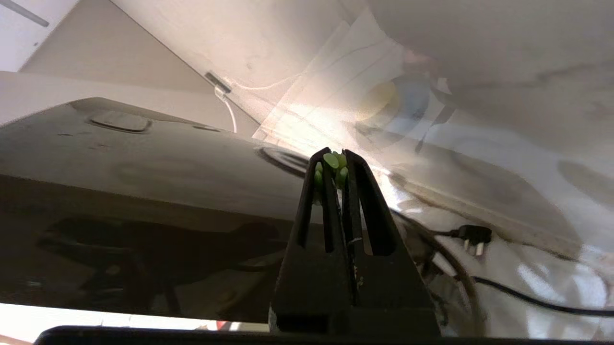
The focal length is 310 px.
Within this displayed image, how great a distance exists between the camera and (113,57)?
0.987m

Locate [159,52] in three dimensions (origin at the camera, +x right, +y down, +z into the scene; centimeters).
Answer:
(-49.1, -39.9, 102.0)

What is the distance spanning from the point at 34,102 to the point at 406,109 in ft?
3.828

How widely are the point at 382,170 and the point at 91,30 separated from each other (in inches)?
39.59

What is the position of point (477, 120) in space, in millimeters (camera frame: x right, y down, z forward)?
(118, -37, 213)

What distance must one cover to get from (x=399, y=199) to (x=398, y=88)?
11.51 inches

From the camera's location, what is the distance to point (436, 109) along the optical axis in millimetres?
238

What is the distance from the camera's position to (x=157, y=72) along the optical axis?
1.031 meters

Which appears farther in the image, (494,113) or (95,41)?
(95,41)

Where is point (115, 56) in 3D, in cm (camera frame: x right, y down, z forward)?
(-61.6, -37.5, 98.8)

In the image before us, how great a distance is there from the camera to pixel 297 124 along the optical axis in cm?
69.9

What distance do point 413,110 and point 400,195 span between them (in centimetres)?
26.2

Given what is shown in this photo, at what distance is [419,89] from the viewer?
0.230 m

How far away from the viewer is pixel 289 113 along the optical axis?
0.649m

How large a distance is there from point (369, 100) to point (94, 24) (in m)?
1.044

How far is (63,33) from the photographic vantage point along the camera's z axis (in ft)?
3.081

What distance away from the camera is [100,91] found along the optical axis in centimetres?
99.3

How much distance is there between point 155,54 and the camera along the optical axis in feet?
3.343

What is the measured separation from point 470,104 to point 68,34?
118.3 centimetres
